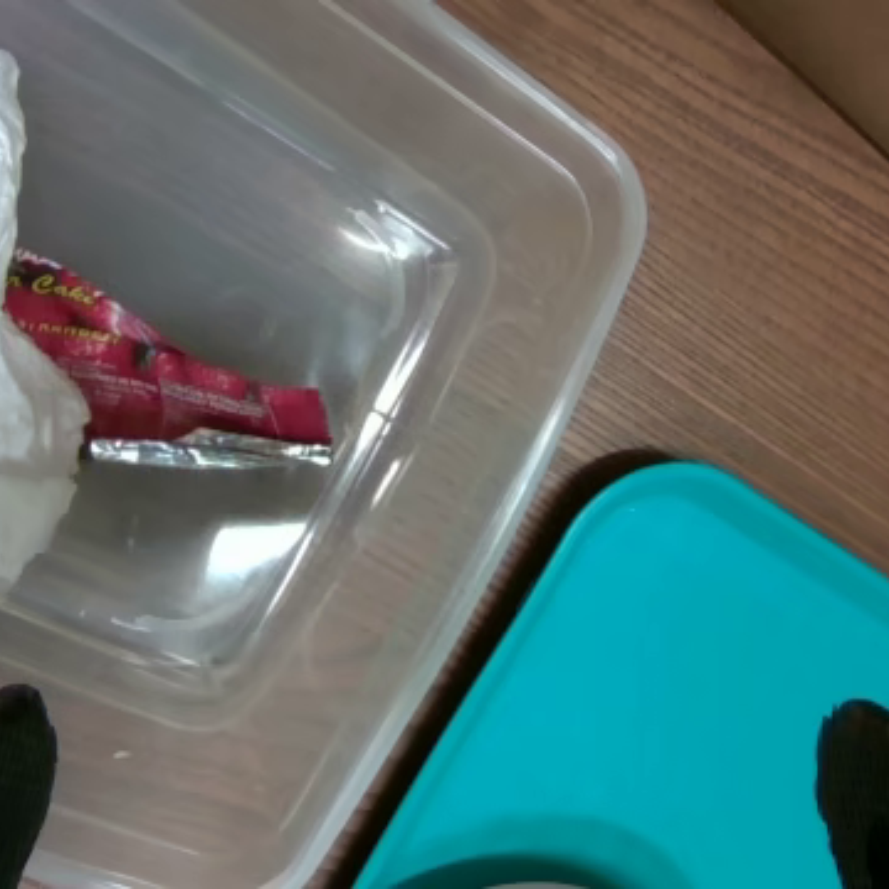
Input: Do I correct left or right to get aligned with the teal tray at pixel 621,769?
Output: Right for the teal tray at pixel 621,769.
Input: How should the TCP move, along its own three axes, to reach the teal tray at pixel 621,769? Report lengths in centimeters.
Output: You'd move 7.2 centimeters to the right, 17.8 centimeters down and 15.5 centimeters forward.
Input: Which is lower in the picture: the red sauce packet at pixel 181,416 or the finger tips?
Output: In the picture, the finger tips appear lower than the red sauce packet at pixel 181,416.
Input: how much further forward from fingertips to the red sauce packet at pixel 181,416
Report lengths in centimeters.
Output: Approx. 12.9 centimeters.
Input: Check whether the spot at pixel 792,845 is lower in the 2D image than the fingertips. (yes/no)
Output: Yes.
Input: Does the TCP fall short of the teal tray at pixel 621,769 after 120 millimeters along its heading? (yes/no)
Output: Yes
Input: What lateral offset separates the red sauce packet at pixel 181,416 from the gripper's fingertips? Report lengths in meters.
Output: It's 0.070 meters to the left.
